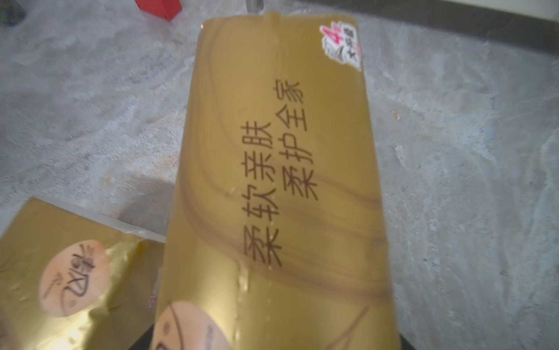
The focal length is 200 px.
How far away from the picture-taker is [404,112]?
0.655 feet

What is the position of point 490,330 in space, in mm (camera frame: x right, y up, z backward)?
(156, -95, -138)

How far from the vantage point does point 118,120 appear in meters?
0.22

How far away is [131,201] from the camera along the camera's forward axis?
0.18 m

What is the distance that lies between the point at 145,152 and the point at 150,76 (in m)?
0.10

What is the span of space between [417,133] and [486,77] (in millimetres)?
106

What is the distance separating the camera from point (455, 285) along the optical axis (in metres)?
0.15

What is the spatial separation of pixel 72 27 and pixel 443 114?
0.49 m

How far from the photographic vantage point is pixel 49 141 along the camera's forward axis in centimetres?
21.5

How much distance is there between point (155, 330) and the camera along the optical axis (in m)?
0.05

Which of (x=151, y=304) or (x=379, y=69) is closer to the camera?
(x=151, y=304)

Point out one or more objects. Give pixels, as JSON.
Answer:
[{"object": "gold tissue pack", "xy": [278, 169]}]

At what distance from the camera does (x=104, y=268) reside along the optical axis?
0.09 m

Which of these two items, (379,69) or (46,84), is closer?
(379,69)

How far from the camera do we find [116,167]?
0.20 meters

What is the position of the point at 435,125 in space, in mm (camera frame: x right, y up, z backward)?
(163, 54, -193)

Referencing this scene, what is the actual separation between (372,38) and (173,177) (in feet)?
0.90
